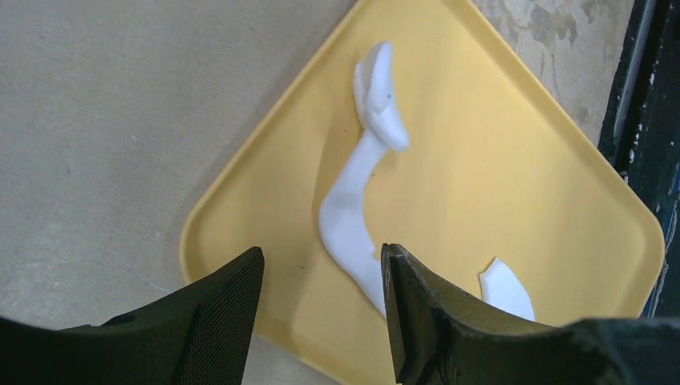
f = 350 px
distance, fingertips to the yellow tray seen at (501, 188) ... 14.2 centimeters
